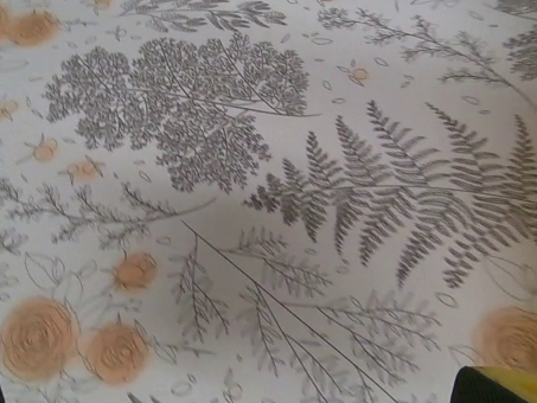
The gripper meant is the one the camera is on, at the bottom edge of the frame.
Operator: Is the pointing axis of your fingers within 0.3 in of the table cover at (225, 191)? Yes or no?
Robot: no
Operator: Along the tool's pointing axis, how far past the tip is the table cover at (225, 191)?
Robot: Roughly 0.152 m ahead of the tips.
